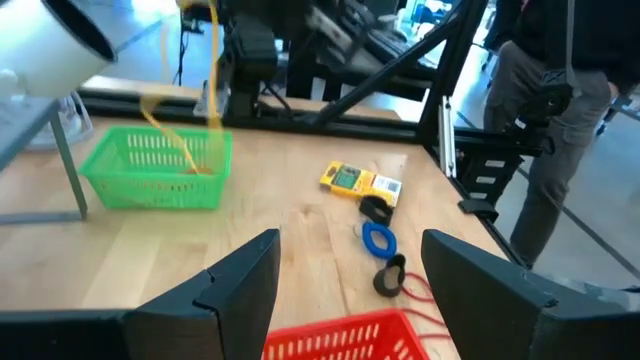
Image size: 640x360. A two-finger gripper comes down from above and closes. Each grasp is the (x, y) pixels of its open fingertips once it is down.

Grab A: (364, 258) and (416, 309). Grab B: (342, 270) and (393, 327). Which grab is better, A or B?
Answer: A

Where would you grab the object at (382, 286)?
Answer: [[371, 256], [414, 304]]

